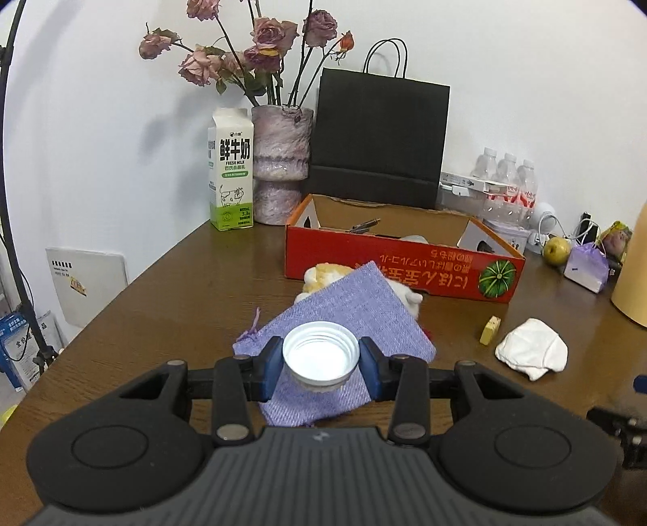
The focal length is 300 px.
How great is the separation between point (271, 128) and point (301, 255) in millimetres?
288

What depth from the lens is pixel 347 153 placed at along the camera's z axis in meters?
0.540

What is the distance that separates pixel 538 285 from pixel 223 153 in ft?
2.013

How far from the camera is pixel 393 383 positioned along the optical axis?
0.336ft

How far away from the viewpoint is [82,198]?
0.695 metres

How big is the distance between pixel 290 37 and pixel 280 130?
178mm

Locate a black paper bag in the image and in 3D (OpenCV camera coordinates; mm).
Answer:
(380, 142), at (111, -242, 527)

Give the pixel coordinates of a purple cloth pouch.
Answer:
(344, 320)

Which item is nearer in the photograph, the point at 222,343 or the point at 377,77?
the point at 222,343

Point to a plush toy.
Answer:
(324, 275)

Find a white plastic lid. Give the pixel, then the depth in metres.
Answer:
(320, 356), 0.144 metres

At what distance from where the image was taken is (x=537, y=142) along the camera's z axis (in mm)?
586

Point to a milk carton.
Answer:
[231, 168]

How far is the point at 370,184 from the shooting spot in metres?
0.557

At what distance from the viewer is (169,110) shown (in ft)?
1.978

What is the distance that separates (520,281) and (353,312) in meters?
0.390

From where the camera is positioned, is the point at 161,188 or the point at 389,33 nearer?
the point at 389,33

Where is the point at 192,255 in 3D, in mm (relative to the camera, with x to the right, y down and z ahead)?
(-201, -23, 438)

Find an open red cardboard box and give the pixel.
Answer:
[400, 267]

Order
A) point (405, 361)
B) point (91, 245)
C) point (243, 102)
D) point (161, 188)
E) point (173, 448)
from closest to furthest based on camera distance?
point (173, 448) < point (405, 361) < point (243, 102) < point (161, 188) < point (91, 245)

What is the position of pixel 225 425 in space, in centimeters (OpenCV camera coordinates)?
(-2.3, 3.7, 6.2)

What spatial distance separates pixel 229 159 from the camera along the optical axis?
49.9 cm

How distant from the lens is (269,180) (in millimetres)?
552
